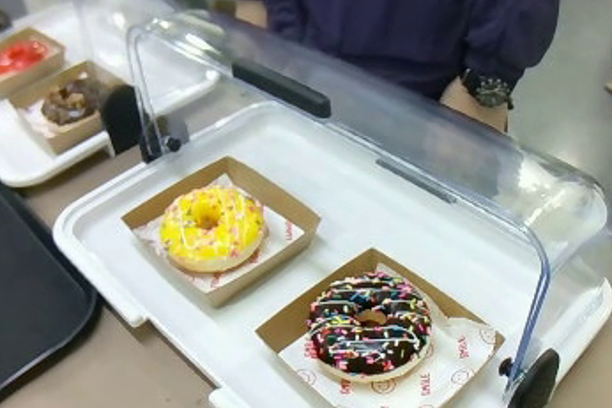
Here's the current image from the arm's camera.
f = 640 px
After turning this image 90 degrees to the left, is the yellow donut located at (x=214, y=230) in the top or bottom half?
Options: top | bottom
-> bottom
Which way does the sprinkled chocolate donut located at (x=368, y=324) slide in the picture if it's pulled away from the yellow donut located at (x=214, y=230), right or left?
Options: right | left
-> right
